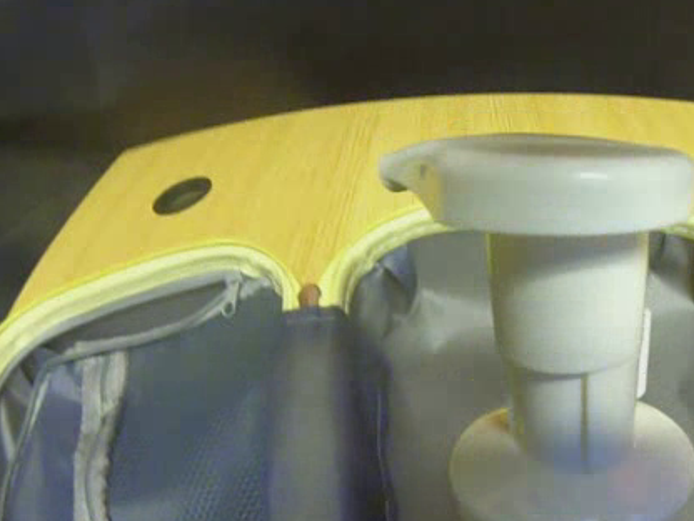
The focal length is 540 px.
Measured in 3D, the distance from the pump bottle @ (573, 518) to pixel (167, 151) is 22.9 in.
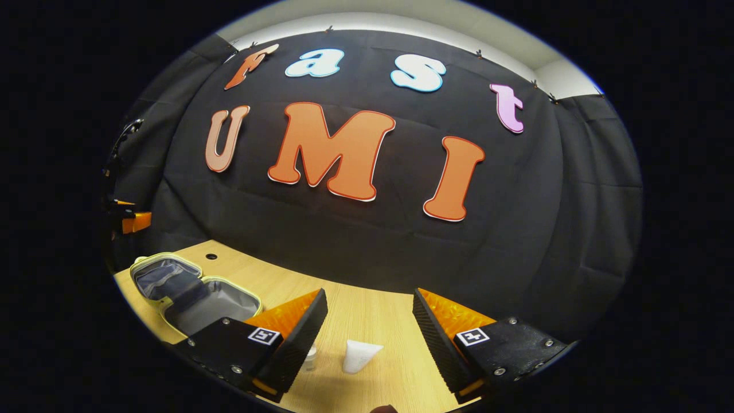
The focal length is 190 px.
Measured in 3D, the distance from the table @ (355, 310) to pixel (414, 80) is 34.8 in.
